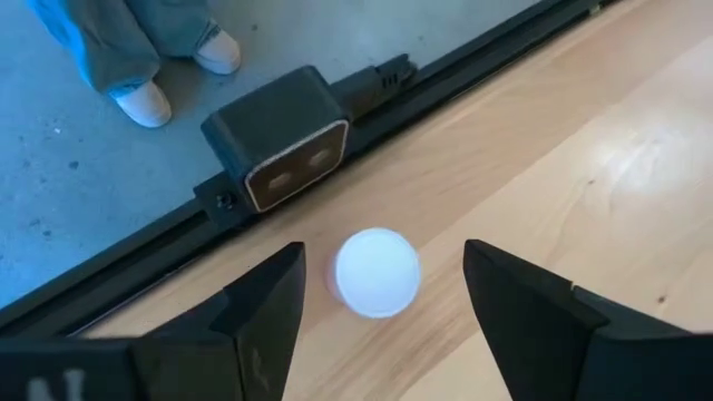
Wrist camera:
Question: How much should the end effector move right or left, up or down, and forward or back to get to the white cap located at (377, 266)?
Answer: left: 4 millimetres, then down: 2 millimetres, then back: 0 millimetres

